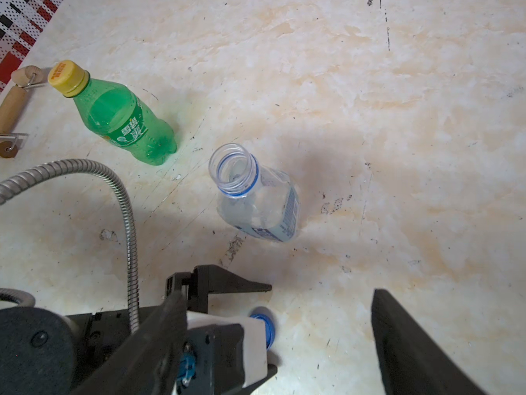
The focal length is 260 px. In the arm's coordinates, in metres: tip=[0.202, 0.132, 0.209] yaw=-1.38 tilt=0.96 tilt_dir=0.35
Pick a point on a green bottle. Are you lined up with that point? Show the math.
Green bottle: at (117, 116)
Where the gripper would land if lowered straight down: (322, 308)
Offset right in the image ~ -0.210 m
Offset up in the image ~ 0.176 m
Image right, in the arm's axes = (cos(yaw), sin(yaw)) = (cos(-1.38), sin(-1.38)) = (0.190, -0.982)
Image up, in the arm's axes = (-sin(yaw), cos(yaw)) = (0.982, 0.190)
Move = offset right * image right + offset up * image up = -0.210 * (0.190, -0.982) + 0.176 * (0.982, 0.190) = (0.133, 0.240) m
Goal = tip + move = (0.202, 0.132) + (0.133, 0.240) = (0.335, 0.372) m
Distance to move = sqrt(0.133**2 + 0.240**2) = 0.274 m
Lined up (within 0.02 m)? 0.274 >= 0.02, so no
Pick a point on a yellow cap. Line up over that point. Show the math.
Yellow cap: at (67, 77)
Where the gripper would land if lowered straight down: (322, 308)
Offset right in the image ~ -0.221 m
Offset up in the image ~ 0.182 m
Image right, in the arm's axes = (cos(yaw), sin(yaw)) = (cos(-1.38), sin(-1.38)) = (0.190, -0.982)
Image up, in the arm's axes = (-sin(yaw), cos(yaw)) = (0.982, 0.190)
Move = offset right * image right + offset up * image up = -0.221 * (0.190, -0.982) + 0.182 * (0.982, 0.190) = (0.137, 0.252) m
Goal = tip + move = (0.202, 0.132) + (0.137, 0.252) = (0.339, 0.384) m
Distance to move = sqrt(0.137**2 + 0.252**2) = 0.287 m
Lined up to begin with (within 0.02 m)? 0.287 >= 0.02, so no
